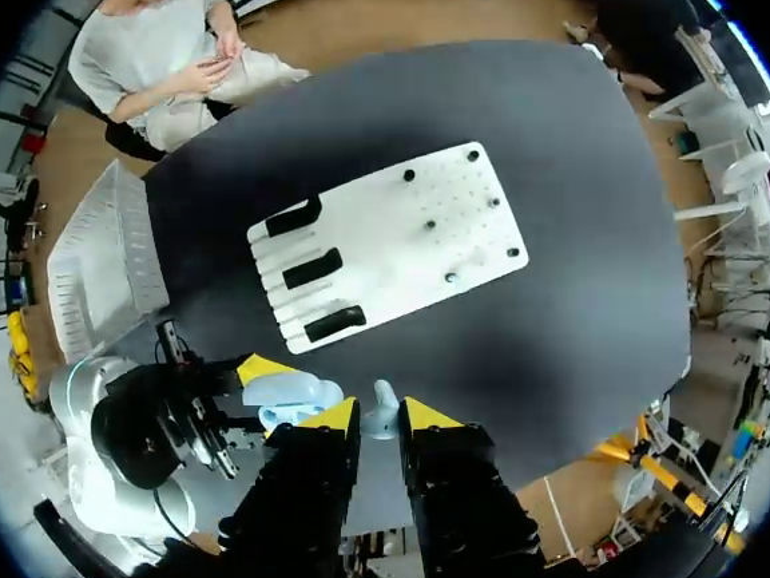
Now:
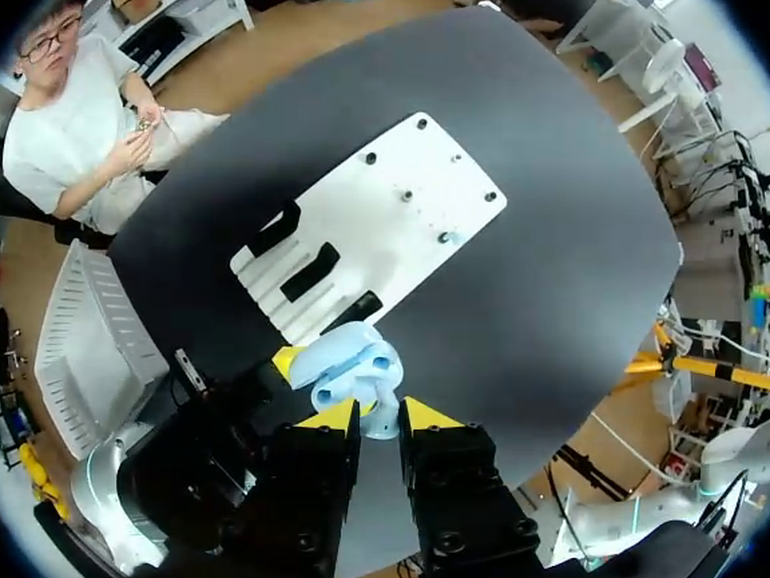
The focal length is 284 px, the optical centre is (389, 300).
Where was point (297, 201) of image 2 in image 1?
[321, 196]
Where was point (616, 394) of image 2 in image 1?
[581, 463]
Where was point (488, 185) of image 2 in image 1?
[515, 240]
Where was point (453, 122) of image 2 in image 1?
[507, 164]
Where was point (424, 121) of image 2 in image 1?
[476, 153]
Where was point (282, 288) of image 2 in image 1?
[284, 273]
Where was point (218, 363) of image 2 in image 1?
[211, 314]
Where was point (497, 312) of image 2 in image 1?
[476, 363]
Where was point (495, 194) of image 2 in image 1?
[518, 251]
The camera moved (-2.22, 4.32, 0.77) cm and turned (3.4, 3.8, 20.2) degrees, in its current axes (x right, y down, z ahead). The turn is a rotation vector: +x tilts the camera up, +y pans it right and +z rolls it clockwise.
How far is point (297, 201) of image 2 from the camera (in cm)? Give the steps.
In image 1: (321, 196)
Lens distortion: too large to triangulate
Estimated depth: about 28.7 cm
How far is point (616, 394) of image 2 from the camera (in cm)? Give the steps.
In image 1: (581, 463)
Lens distortion: too large to triangulate
Estimated depth: about 100.4 cm
